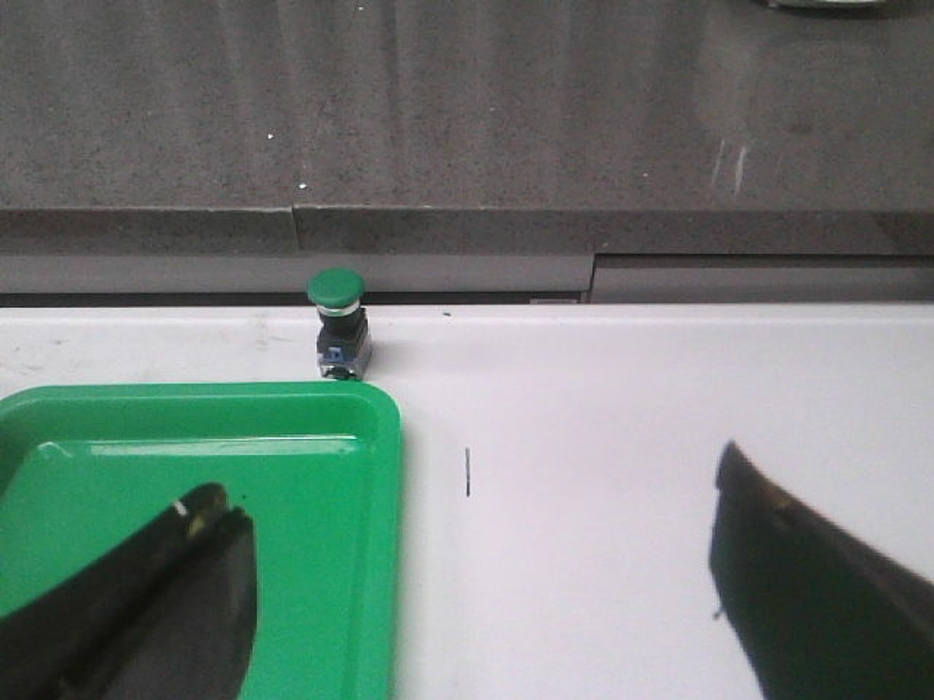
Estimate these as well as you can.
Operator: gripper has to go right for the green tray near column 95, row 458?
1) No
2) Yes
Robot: 1
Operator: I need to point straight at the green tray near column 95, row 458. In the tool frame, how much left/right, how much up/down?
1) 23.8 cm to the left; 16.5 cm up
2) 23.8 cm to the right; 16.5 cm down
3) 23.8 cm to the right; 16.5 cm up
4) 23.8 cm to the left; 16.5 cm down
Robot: 4
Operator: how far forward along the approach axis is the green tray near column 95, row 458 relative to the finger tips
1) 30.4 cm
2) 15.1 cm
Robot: 1
